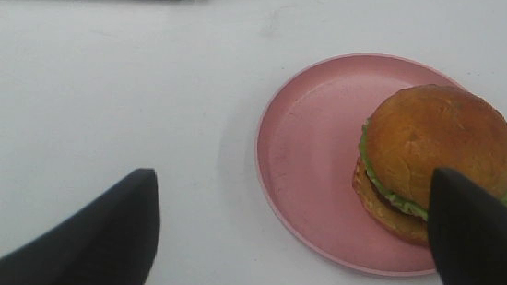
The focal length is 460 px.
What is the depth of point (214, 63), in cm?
48.0
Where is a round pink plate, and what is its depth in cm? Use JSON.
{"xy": [304, 155], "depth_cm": 40.3}
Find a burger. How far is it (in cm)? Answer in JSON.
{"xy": [439, 148], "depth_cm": 29.7}
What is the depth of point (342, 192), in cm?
38.2
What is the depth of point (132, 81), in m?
0.462
